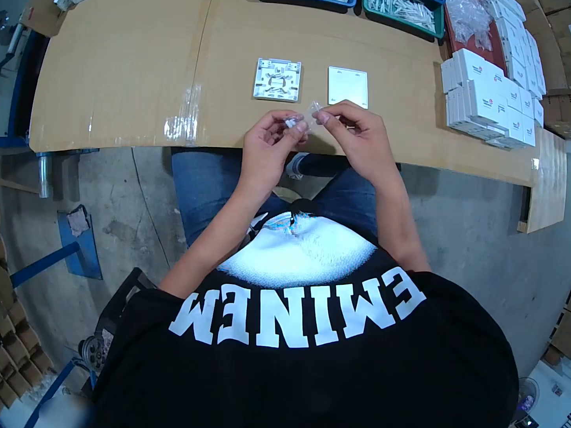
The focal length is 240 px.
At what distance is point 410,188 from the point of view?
1237 millimetres

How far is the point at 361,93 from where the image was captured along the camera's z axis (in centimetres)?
43.4

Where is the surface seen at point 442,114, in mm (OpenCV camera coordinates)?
(389, -241, 467)

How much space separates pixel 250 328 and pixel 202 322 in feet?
0.208

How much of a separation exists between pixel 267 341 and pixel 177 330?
0.111 meters

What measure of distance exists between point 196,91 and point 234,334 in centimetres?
43.8

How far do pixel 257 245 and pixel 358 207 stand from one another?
0.792ft

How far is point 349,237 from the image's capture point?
0.358m

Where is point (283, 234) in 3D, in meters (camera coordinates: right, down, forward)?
(-0.003, 0.031, 0.359)

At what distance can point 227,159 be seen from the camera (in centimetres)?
50.5

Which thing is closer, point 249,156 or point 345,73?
point 249,156

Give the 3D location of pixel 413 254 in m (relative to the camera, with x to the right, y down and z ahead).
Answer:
(0.205, 0.068, 0.347)

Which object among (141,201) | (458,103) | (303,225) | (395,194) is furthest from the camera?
(141,201)

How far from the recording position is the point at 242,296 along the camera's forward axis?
0.943 ft

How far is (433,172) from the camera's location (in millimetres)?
1204

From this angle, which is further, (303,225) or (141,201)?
(141,201)

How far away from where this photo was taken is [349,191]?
0.519 m

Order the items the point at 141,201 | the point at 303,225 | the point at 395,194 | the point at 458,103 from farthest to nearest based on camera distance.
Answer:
the point at 141,201 → the point at 458,103 → the point at 303,225 → the point at 395,194

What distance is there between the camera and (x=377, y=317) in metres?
0.267

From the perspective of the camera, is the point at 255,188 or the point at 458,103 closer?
the point at 255,188

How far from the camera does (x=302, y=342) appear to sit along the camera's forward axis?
251mm

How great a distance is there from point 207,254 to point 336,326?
20.8 cm

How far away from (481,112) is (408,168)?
85.0 cm
